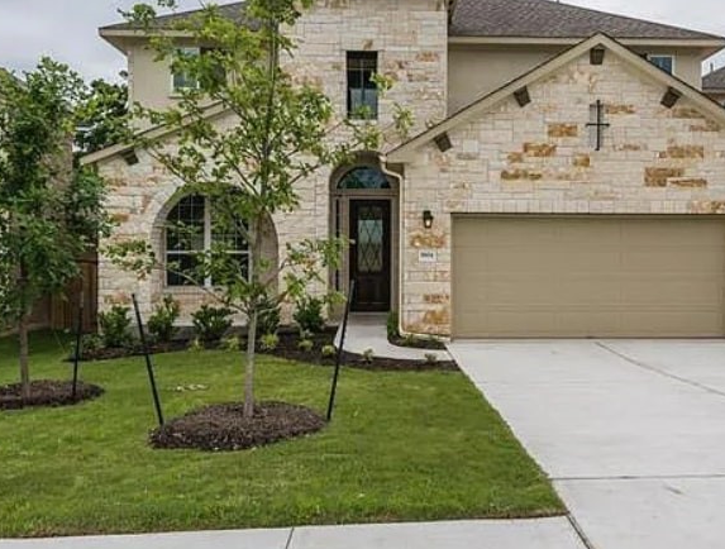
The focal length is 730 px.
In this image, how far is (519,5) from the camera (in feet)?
55.0

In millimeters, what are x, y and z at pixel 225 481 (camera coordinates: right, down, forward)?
(-911, 1386, 5012)

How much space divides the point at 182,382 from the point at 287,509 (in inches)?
186

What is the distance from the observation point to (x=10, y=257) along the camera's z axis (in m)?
8.13

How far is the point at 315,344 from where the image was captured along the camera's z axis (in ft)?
38.2

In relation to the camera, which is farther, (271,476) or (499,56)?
(499,56)

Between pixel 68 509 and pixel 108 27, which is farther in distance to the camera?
pixel 108 27

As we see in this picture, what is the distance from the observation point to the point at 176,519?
14.4 ft

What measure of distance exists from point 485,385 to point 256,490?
13.4ft

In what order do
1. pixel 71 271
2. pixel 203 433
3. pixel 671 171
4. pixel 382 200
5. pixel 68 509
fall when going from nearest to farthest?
1. pixel 68 509
2. pixel 203 433
3. pixel 71 271
4. pixel 671 171
5. pixel 382 200

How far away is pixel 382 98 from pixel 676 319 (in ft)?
21.2

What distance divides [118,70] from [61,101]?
49.1 feet

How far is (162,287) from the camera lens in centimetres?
1334

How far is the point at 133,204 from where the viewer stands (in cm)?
1285

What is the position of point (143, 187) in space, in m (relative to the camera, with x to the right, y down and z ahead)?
(-3.77, -1.50, 12.86)

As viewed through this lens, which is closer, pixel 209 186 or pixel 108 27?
pixel 209 186

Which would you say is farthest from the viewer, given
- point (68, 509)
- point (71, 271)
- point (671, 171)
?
point (671, 171)

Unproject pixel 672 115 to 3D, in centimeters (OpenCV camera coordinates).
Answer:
(511, -262, 1167)

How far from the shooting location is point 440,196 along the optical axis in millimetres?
11800

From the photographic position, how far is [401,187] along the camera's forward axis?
1206cm

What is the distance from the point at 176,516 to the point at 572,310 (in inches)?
349

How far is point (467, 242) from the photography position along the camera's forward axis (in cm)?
1198

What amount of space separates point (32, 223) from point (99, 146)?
9319 mm
